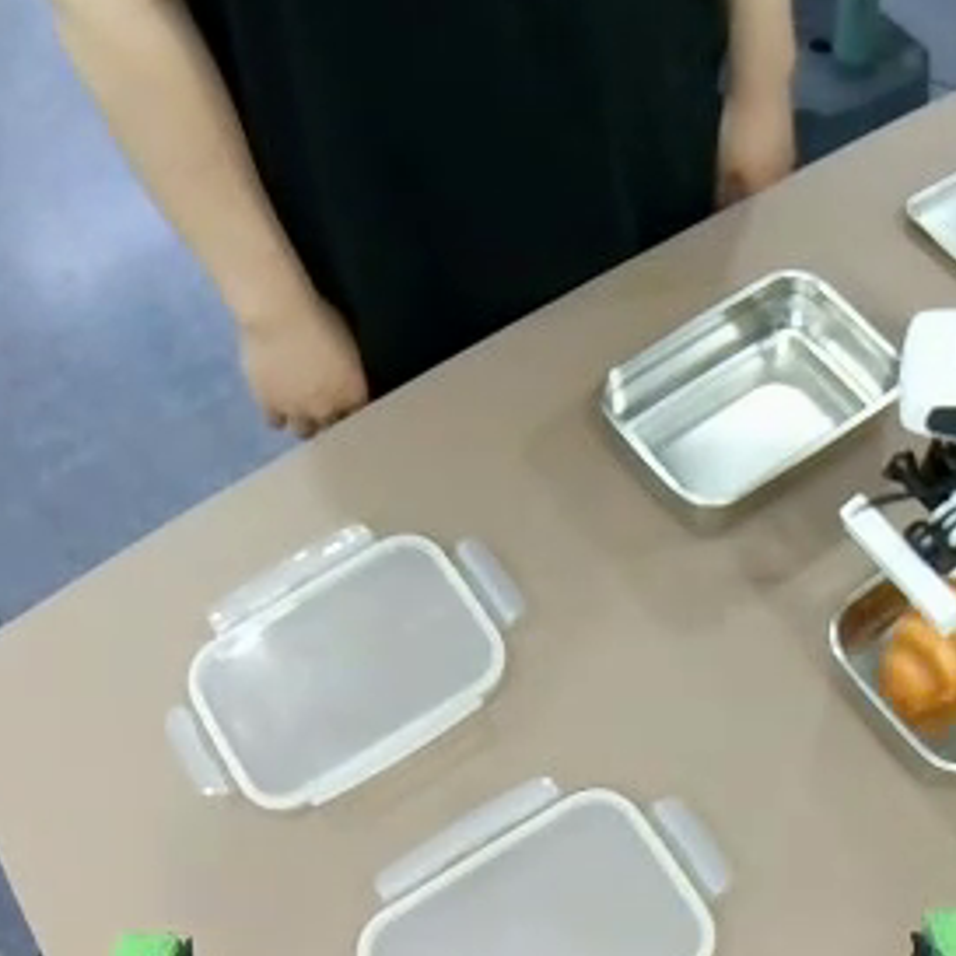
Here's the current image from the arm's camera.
**Question:** To reach the tray @ <779, 372>, does the container @ <537, 943> need to go left or right, judging by the image?
**Answer:** right

**Question:** Is the tray @ <779, 372> wider than 6.8 cm in width? (Y/N)
**Answer:** Y

